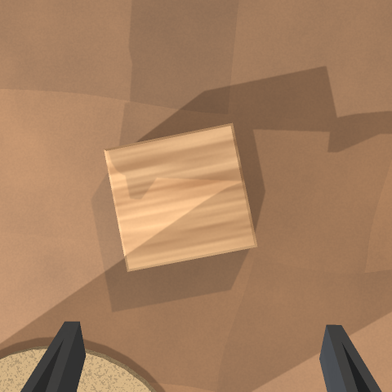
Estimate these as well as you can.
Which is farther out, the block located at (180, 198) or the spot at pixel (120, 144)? The spot at pixel (120, 144) is farther.
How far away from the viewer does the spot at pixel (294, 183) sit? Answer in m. Looks like 0.172 metres.
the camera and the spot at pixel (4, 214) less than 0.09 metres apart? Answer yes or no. No.
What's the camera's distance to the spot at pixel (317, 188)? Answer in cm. Depth: 17.2 centimetres.
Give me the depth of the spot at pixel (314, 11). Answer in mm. Around 173 millimetres.
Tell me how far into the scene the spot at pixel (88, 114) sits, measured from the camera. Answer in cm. Approximately 17.6 centimetres.
